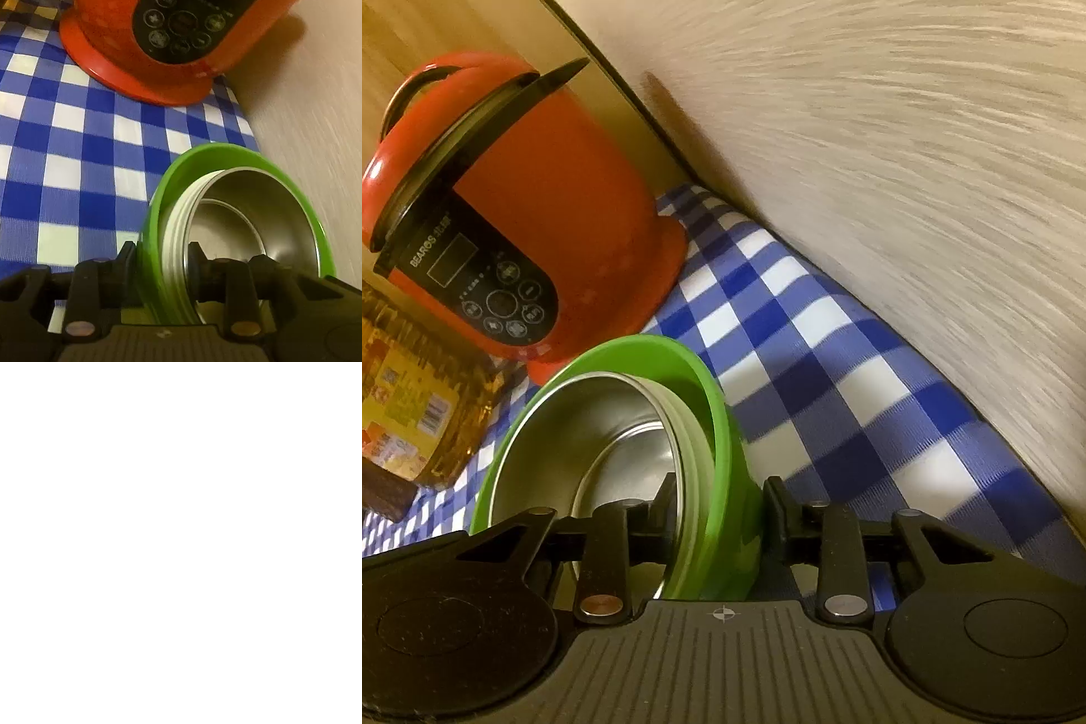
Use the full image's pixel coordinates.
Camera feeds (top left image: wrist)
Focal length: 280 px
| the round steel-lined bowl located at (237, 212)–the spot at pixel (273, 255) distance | 44 mm |
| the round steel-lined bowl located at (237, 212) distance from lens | 204 mm |
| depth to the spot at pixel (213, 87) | 366 mm |
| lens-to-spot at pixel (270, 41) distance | 351 mm |
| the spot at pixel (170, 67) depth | 237 mm |
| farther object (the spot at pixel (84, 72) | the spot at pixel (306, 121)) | the spot at pixel (306, 121) |
